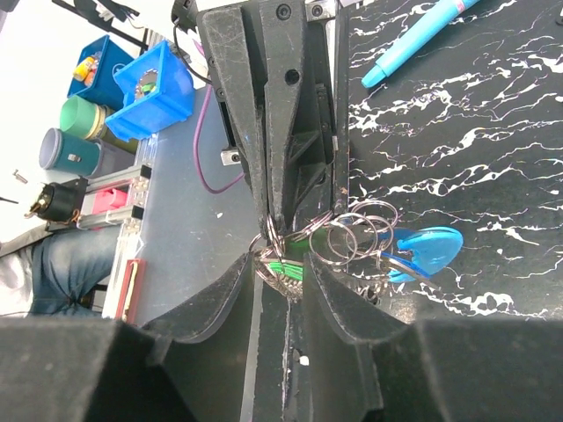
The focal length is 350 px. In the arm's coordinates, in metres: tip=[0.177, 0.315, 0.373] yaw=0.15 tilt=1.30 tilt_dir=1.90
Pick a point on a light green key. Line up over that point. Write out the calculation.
Light green key: at (286, 268)
Spot straight below the gripper: (295, 267)
Offset right in the image ≈ -0.005 m
Offset up in the image ≈ 0.000 m
Image right, in the arm's axes = (cos(yaw), sin(yaw)) = (cos(0.15), sin(0.15)) = (0.989, 0.149)
Image up, in the arm's axes = (-sin(yaw), cos(yaw)) = (-0.149, 0.989)
Move = offset right × image right + offset up × image up = -0.005 × (0.989, 0.149) + 0.000 × (-0.149, 0.989) = (-0.005, -0.001) m
New position = tip + move = (0.177, 0.315) + (-0.005, -0.001) = (0.172, 0.314) m
Distance to move = √((-0.005)² + (-0.001)²) = 0.005 m
Lined up to begin with (within 0.02 m)? 0.005 < 0.02, so yes
